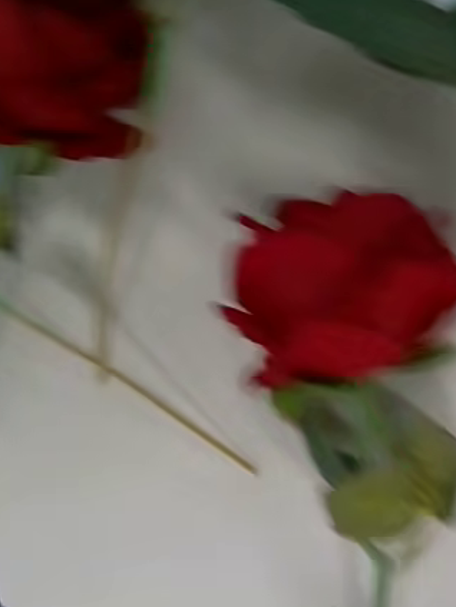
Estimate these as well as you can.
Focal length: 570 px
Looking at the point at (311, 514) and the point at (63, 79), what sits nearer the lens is the point at (63, 79).
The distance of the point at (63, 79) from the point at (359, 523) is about 191 mm.
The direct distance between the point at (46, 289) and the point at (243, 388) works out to 117 mm.
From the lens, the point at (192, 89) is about 235 mm away.
